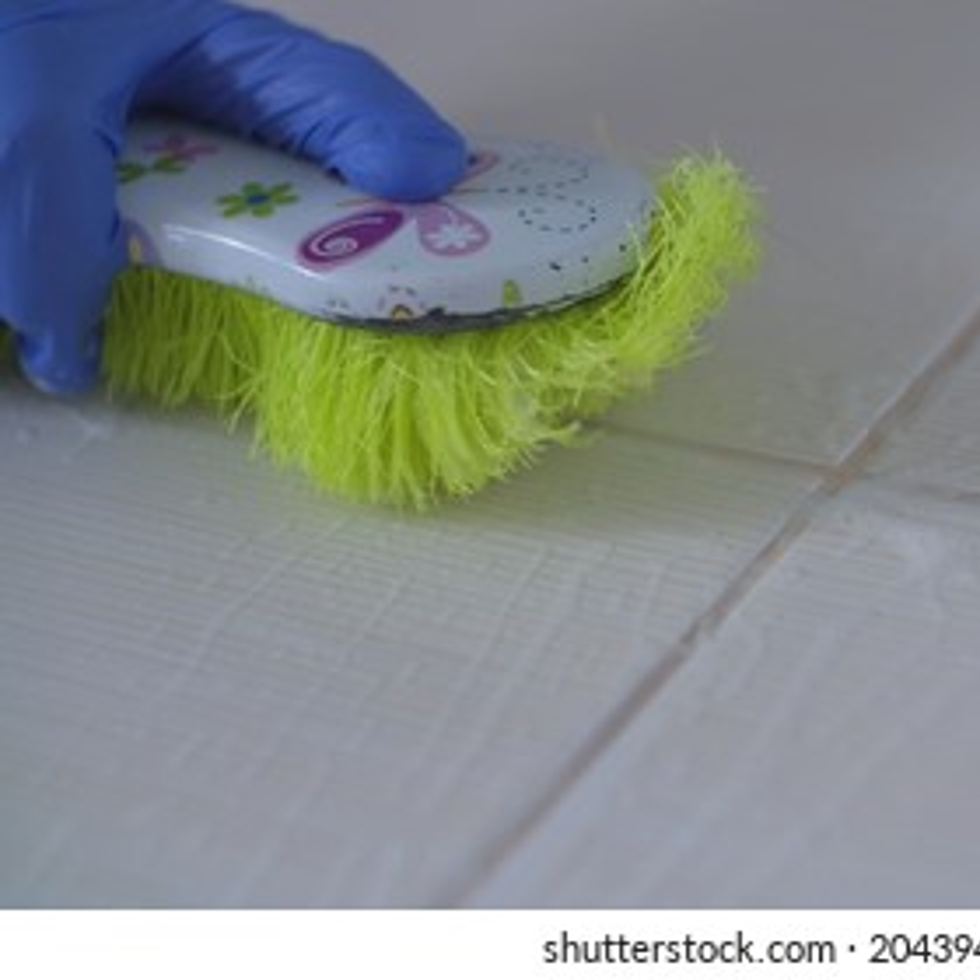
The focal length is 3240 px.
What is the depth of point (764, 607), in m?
0.61
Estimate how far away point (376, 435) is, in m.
0.63
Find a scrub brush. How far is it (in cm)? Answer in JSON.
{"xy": [414, 302], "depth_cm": 61.5}
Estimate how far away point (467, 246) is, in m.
0.62
